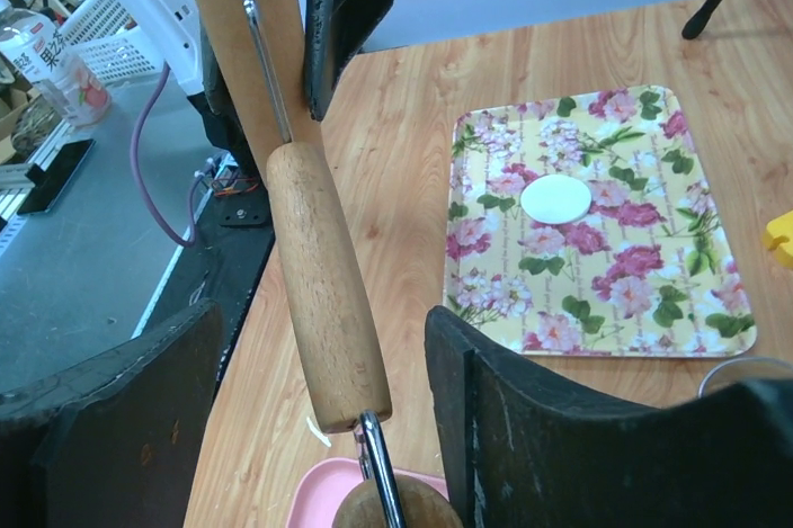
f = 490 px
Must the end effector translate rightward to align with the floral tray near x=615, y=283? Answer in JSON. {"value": true}
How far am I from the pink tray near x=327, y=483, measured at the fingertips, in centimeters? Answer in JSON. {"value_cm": 27.1}
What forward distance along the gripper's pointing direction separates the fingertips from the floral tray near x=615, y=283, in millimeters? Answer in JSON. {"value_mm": 150}
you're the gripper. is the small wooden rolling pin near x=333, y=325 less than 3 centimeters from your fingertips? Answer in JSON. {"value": true}
